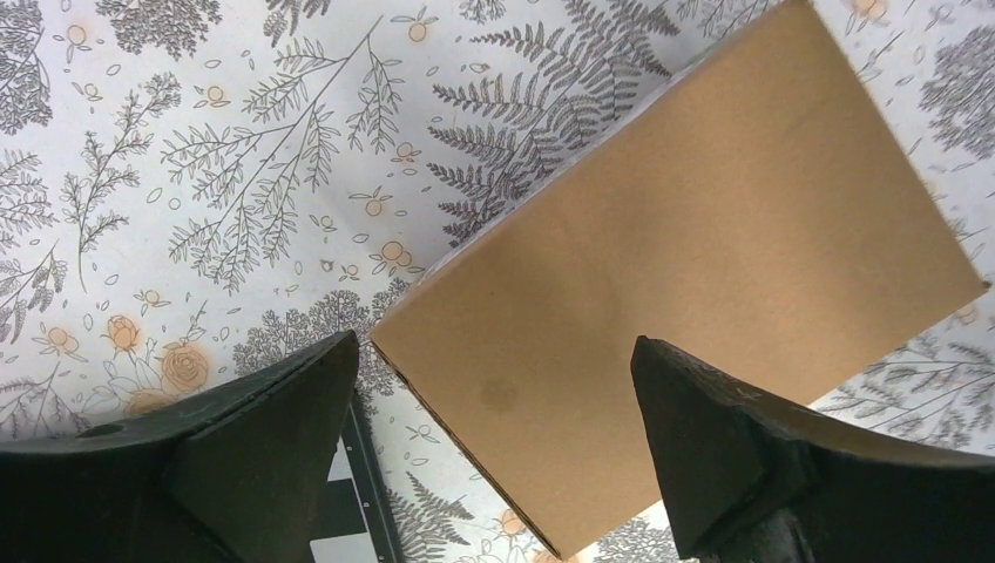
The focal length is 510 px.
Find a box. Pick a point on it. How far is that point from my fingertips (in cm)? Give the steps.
Where the fingertips would meet: at (492, 350), depth ≈ 14.9 cm
Box: at (740, 235), depth ≈ 16.3 cm
Forward = object depth - fingertip depth = 16.3 - 14.9 = 1.4 cm
Right of the fingertips ≈ 8.0 cm
Down from the fingertips ≈ -3.5 cm
Total distance = √(forward² + right² + down²) = √(1.4² + 8.0² + (-3.5)²) = 8.8 cm
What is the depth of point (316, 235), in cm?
26.7
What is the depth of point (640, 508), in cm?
18.6
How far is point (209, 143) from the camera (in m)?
0.258
